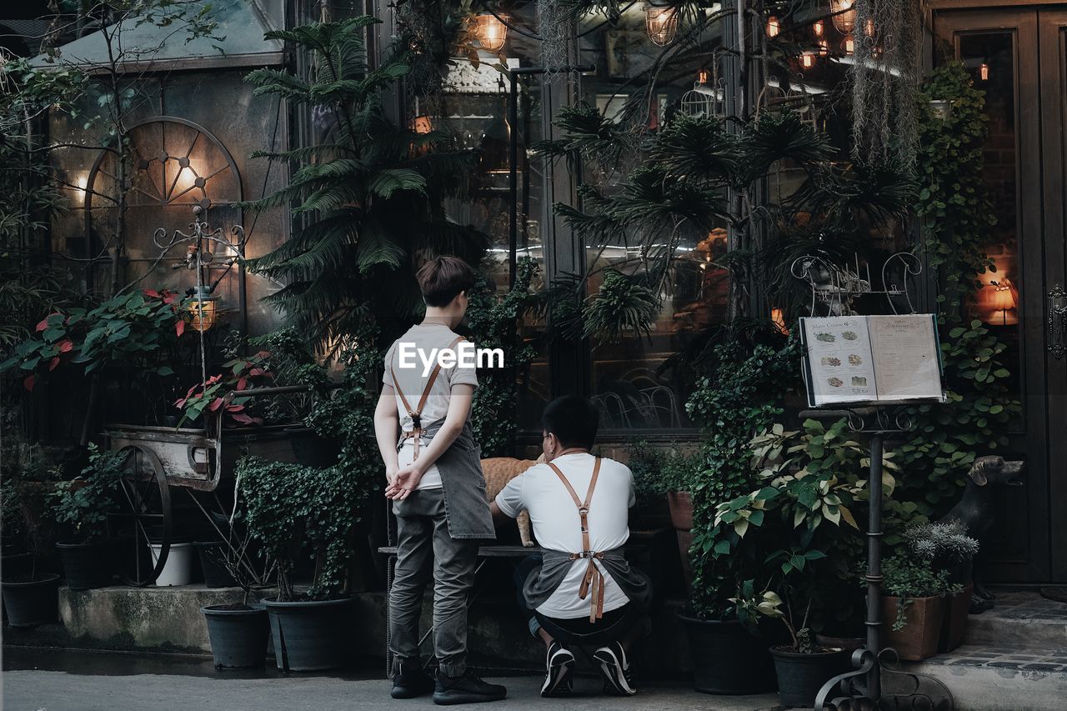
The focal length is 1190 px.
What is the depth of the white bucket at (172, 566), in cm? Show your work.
Edges: (172, 543), (172, 586)
Actual size ≈ 28.7 cm
Size in pixels = 586 - 543 = 43 px
Distance from the camera = focal length * actual size / size in pixels = 1190 * 28.7 / 43 = 794.3 cm
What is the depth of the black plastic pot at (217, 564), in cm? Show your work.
Edges: (210, 541), (221, 587)
Actual size ≈ 30.5 cm
Size in pixels = sqrt((221 - 210)^2 + (587 - 541)^2) = 47 px
Distance from the camera = focal length * actual size / size in pixels = 1190 * 30.5 / 47 = 772.2 cm
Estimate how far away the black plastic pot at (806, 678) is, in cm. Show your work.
Edges: (774, 668), (850, 668)
Actual size ≈ 36.3 cm
Size in pixels = 850 - 774 = 76 px
Distance from the camera = focal length * actual size / size in pixels = 1190 * 36.3 / 76 = 568.4 cm
